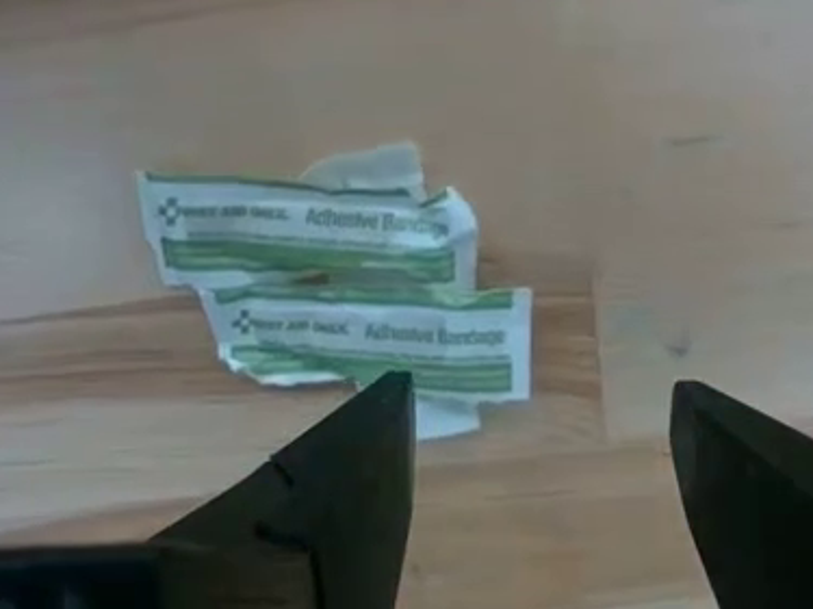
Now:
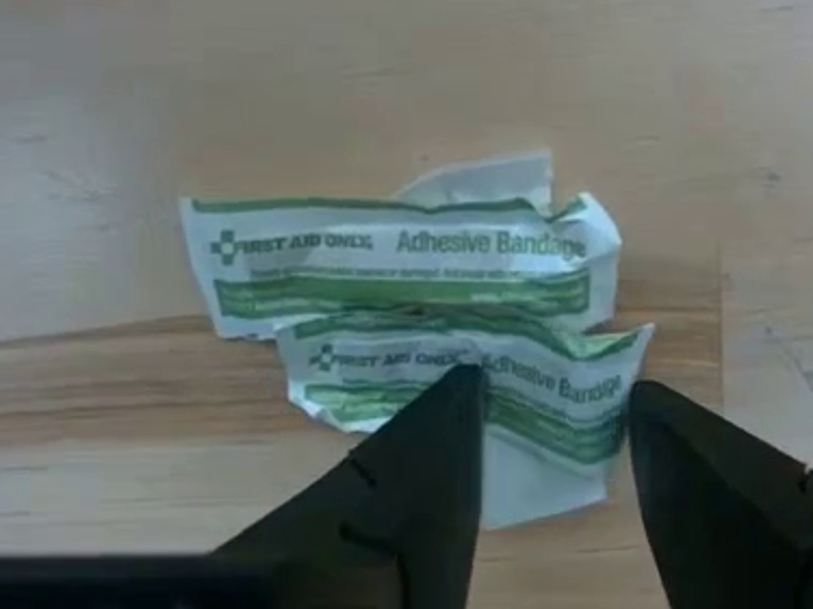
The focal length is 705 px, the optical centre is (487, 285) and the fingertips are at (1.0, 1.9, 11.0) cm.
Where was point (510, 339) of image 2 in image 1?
[392, 308]
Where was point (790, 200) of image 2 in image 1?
[637, 202]
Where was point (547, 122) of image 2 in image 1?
[423, 130]
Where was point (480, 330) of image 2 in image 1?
[366, 302]
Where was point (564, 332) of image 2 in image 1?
[438, 291]
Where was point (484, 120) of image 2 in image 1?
[371, 124]
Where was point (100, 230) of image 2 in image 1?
[82, 213]
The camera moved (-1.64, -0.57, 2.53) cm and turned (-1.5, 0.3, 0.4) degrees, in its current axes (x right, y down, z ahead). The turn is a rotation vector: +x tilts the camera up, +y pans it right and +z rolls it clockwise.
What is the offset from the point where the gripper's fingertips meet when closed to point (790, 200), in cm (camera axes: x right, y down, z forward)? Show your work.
In image 1: (637, 202)
Lens distortion: small
Corrected for the turn = (637, 202) rotated by (1.5, -0.3, -0.4) degrees = (633, 182)
Disparity in x = 633 - 790 = -157 px
Pixels from centre = 633 - 487 = 146 px
Depth = (focal length × move right - pixels from centre × move ahead) / disparity = (705 × (-1.64) - 146 × 2.53) / (-157) = (-1156.2 - 369.38) / (-157) = -1525.58 / (-157) = 9.7 cm
Right of the camera = (x - centre x) × depth / focal length = (790 - 487) × 9.7 / 705 = 4.2 cm
Down from the camera = (y - centre y) × depth / focal length = (200 - 285) × 9.7 / 705 = -1.2 cm
From the fingertips = (right, down, depth) - fingertips = (4.2, -1.2, 9.7) - (1.0, 1.9, 11.0) = (3.2, -3.1, -1.3) cm
Between the fingers? no
